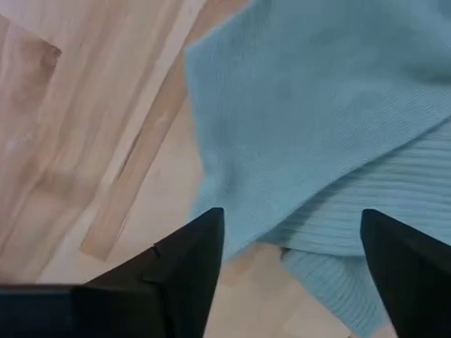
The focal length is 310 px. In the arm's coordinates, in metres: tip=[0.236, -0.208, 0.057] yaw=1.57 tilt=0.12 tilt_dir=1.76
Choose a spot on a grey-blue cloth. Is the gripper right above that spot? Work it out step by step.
Grey-blue cloth: at (334, 83)
Going straight down, the gripper lands at: (270, 176)
Error right in the image ≈ 0.030 m
Error up in the image ≈ 0.047 m
Image right, in the arm's axes = (cos(yaw), sin(yaw)) = (cos(1.57), sin(1.57)) = (0.001, 1.000)
Image up, in the arm's axes = (-sin(yaw), cos(yaw)) = (-1.000, 0.001)
Move = error right × image right + error up × image up = 0.030 × (0.001, 1.000) + 0.047 × (-1.000, 0.001) = (-0.047, 0.030) m
Target = tip + move = (0.236, -0.208) + (-0.047, 0.030) = (0.189, -0.178) m
Length of the move = √((-0.047)² + 0.030²) = 0.056 m
Lined up (within 0.02 m)? 0.056 ≥ 0.02, so no
